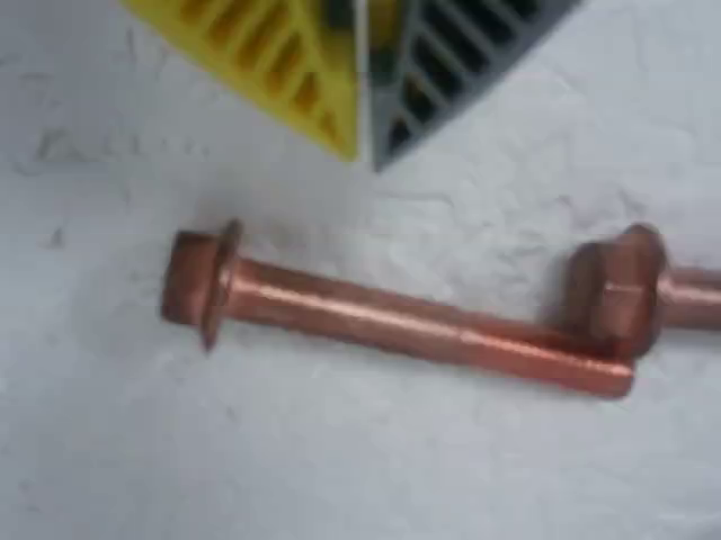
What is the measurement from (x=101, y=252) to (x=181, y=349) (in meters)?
0.036

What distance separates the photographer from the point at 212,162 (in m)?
0.147

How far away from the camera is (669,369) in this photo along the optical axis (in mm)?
144

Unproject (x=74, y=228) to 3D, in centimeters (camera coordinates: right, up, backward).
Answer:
(-7.9, 1.0, -14.8)

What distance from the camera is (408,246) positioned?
14.7cm

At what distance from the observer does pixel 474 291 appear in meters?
0.146

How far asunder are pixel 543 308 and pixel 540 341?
14 millimetres

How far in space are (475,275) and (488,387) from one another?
3.2cm

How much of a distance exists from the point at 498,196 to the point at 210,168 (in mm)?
83

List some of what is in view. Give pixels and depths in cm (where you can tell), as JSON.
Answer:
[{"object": "white mat", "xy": [338, 473]}, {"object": "copper bolt", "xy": [395, 322], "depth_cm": 13.3}]

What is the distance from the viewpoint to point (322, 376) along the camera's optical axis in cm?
14.7

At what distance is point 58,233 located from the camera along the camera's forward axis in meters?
0.148

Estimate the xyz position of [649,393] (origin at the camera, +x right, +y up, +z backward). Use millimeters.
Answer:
(84, -36, -144)

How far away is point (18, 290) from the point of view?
0.488 ft

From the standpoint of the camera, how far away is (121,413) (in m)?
0.149
